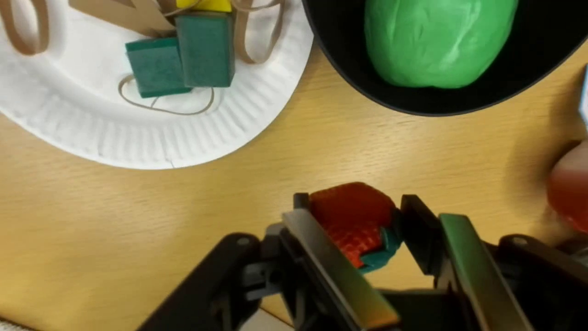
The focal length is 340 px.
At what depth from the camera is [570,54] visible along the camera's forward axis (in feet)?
0.66

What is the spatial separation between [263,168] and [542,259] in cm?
20.4

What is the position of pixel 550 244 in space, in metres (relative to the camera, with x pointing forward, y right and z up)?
(0.355, 0.268, -0.081)

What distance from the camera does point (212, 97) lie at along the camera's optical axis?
0.24m

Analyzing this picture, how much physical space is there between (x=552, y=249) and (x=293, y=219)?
0.296 ft

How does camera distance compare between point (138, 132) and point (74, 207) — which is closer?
point (138, 132)

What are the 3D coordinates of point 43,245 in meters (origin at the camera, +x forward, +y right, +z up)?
(0.302, -0.225, -0.071)

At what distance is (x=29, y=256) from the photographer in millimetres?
307

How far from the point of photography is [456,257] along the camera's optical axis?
0.341 feet

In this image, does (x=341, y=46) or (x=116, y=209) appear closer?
(x=341, y=46)

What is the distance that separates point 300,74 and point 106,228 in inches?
8.55

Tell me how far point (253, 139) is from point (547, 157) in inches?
10.22

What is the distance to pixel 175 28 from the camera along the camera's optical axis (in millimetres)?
206

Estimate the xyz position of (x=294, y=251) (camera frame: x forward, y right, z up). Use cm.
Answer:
(11.0, 0.0, -2.8)

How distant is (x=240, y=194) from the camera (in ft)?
0.96

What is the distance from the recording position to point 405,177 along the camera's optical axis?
0.30 m

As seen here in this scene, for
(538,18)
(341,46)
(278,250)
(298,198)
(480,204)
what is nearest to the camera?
(278,250)

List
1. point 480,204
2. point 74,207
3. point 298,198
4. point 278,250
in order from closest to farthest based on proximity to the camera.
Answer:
point 278,250 < point 298,198 < point 74,207 < point 480,204

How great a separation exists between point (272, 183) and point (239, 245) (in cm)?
17.9

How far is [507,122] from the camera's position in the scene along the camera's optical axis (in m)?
0.28

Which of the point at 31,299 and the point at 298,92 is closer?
the point at 298,92

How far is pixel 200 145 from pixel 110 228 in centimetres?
12.4

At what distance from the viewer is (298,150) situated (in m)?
0.28
